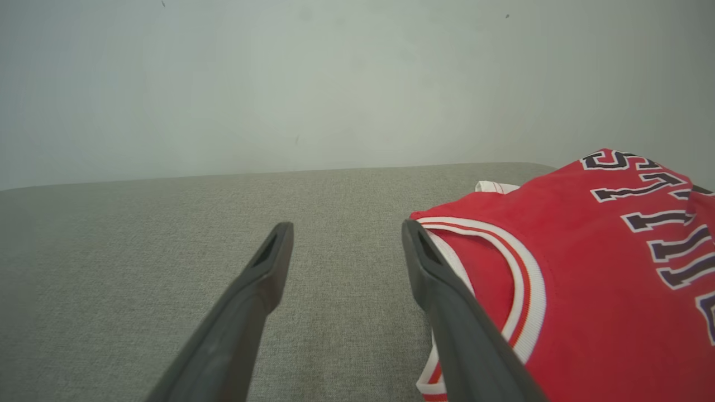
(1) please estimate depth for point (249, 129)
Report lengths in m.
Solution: 0.505 metres.
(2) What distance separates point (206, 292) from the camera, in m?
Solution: 0.207 metres.
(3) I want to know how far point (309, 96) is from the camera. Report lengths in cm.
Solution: 46.6 centimetres.
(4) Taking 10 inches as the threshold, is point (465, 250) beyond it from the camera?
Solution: Nope.
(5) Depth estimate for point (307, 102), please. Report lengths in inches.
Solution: 18.6 inches.
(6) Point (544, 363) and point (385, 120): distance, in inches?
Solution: 16.9 inches.
